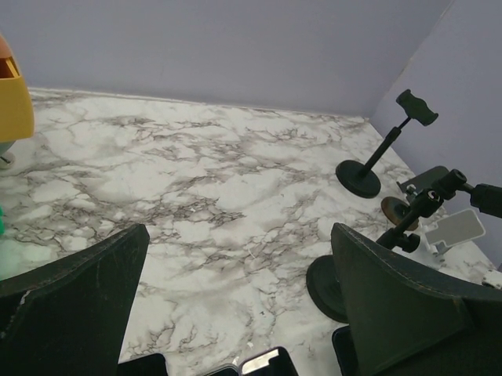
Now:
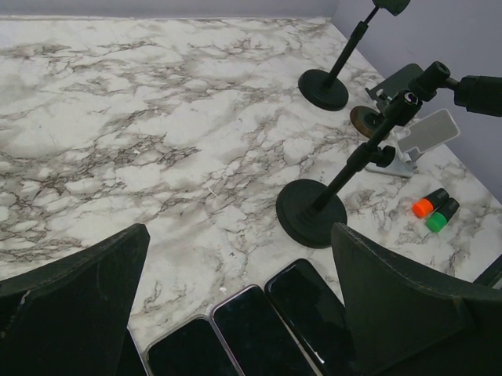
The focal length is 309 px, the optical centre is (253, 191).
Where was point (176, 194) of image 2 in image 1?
[220, 251]
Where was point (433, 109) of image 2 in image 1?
[459, 208]
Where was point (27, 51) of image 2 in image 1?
[123, 121]
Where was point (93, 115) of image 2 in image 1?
[163, 175]
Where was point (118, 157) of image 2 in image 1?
[177, 211]
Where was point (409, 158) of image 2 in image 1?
[435, 250]
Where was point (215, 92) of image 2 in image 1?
[263, 169]
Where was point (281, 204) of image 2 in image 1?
[312, 274]
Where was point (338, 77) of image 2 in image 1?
[372, 169]
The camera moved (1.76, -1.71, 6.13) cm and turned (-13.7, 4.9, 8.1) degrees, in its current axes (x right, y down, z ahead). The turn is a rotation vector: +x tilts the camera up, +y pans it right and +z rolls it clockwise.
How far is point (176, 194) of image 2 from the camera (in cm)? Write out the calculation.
Match in image 1: (220, 251)
Lens distortion: small
With the camera's turn undone = (220, 251) rotated by (13.7, -4.9, -8.1) degrees = (197, 183)
Disparity in x = 197 − 176 = 21 px
Pixels from centre = 197 − 253 = -56 px
Depth = (focal length × move right − pixels from centre × move ahead) / disparity = (309 × 1.76 − (-56) × 6.13) / 21 = (543.84 − (-343.28)) / 21 = 887.12 / 21 = 42.2 cm
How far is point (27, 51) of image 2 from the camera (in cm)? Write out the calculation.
Match in image 1: (123, 121)
Lens distortion: small
With the camera's turn undone = (123, 121) rotated by (13.7, -4.9, -8.1) degrees = (63, 57)
Disparity in x = 63 − 27 = 36 px
Pixels from centre = 63 − 253 = -190 px
Depth = (focal length × move right − pixels from centre × move ahead) / disparity = (309 × 1.76 − (-190) × 6.13) / 36 = (543.84 − (-1164.7)) / 36 = 1708.54 / 36 = 47.5 cm
